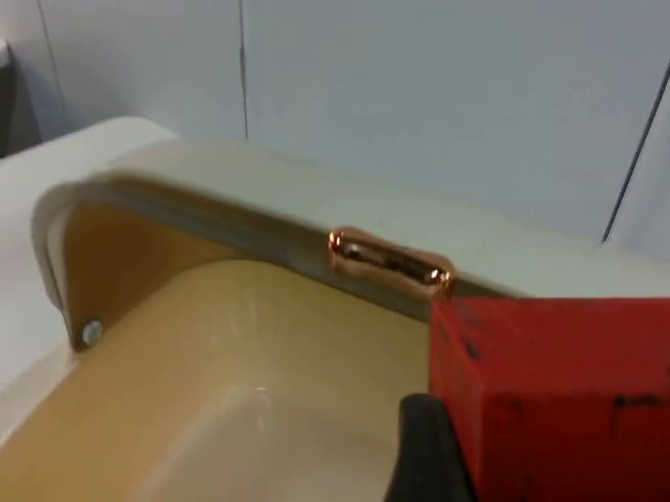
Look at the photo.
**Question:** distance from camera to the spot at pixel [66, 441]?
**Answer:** ~35.2 centimeters

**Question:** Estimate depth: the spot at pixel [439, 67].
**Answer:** ~52.5 centimeters

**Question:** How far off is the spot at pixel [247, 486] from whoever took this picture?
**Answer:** ~42.1 centimeters

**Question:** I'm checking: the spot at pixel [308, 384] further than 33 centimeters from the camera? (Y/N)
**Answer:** Y

